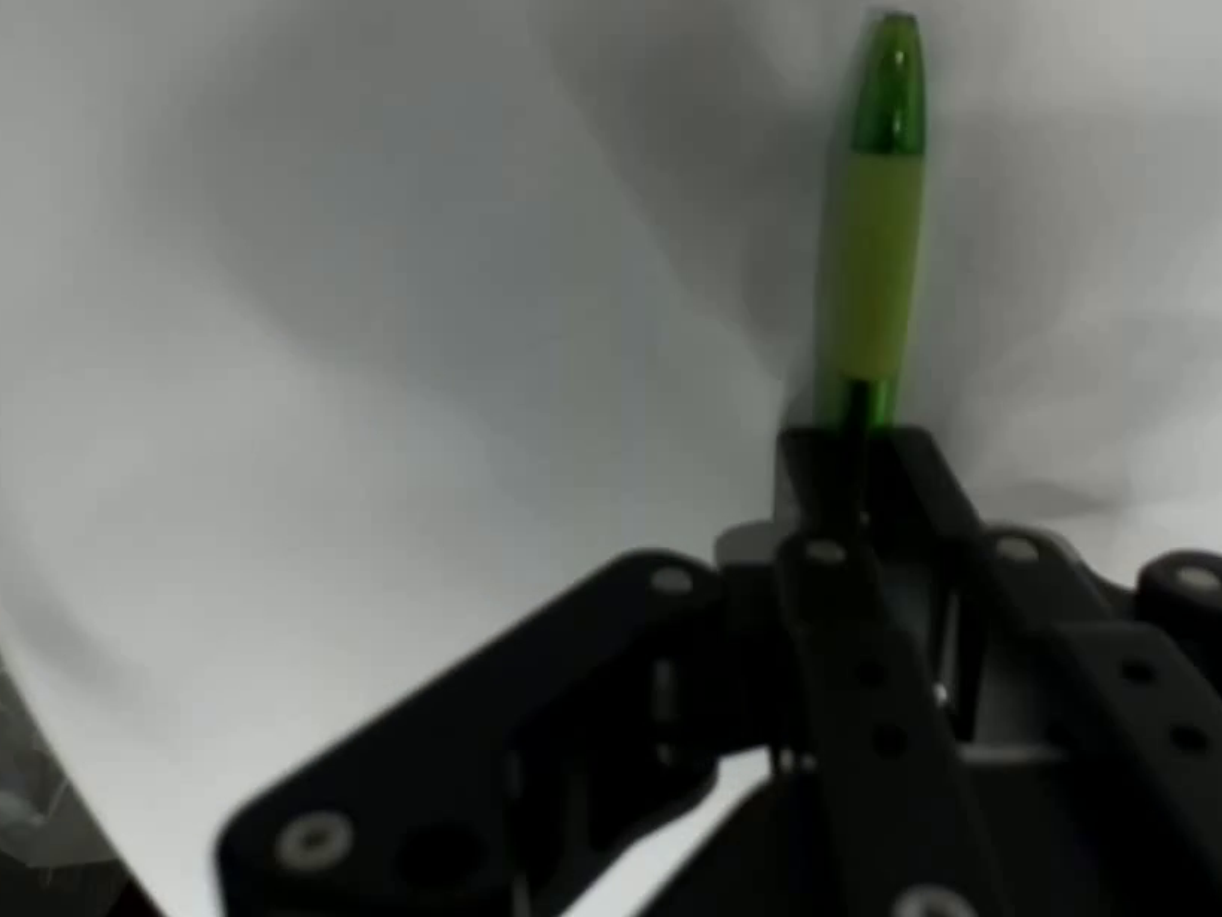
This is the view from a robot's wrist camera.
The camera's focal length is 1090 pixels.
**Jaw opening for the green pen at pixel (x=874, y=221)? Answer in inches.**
0.5

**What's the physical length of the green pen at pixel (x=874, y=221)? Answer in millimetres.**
57

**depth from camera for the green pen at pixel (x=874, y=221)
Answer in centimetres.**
14.6

